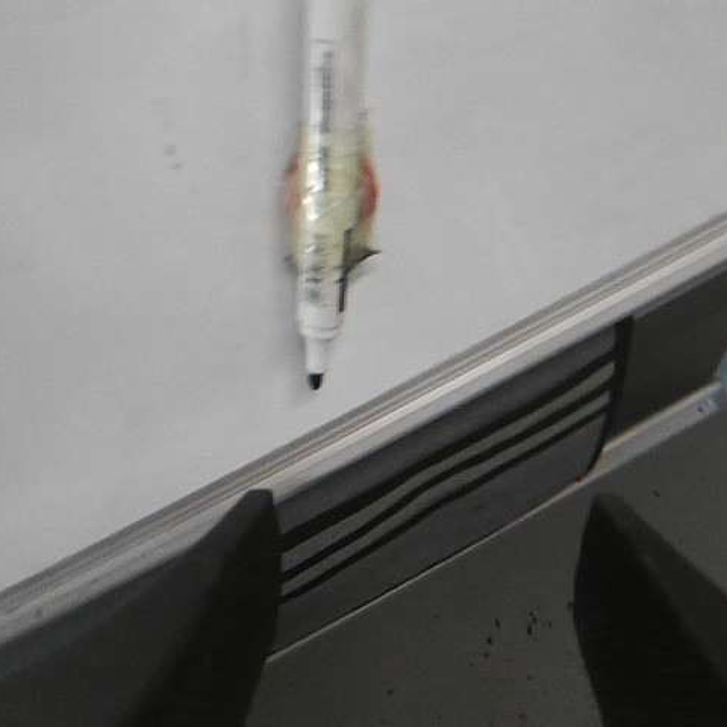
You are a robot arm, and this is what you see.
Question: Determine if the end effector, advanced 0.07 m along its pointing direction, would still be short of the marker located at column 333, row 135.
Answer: yes

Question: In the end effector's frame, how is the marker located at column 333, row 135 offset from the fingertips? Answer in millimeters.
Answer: left: 27 mm, then up: 49 mm, then forward: 132 mm

